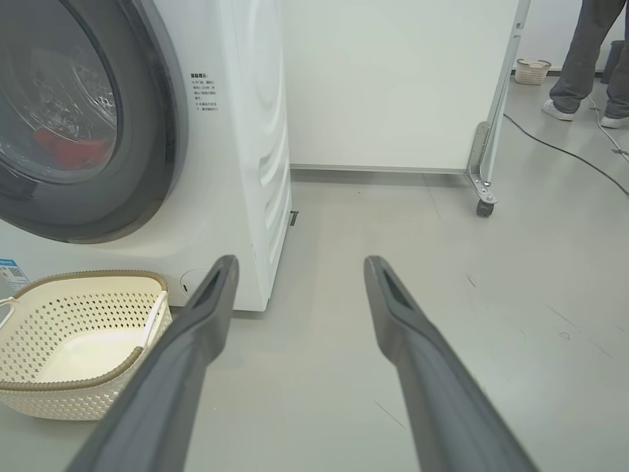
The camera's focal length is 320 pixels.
Query: Along the viewing direction, how far away is point [74, 155]?
Result: Point [74, 155] sits about 0.515 meters away.
Query: Find the distance between point [523, 345] and the camera.
Result: Its depth is about 0.595 meters.
Query: So how far away from us is point [292, 413] in this picture?
Result: Approximately 0.484 meters.
Query: Tell me how far into the scene point [343, 400] sits, measured from the camera.
Result: Its depth is about 0.507 meters.
Query: Is point [253, 170] in excess of 0.97 meters from the lens? (Y/N)
Result: N
Query: Judging from the image, how far is point [523, 345] from point [292, 413]?
Result: Estimated: 0.437 meters.
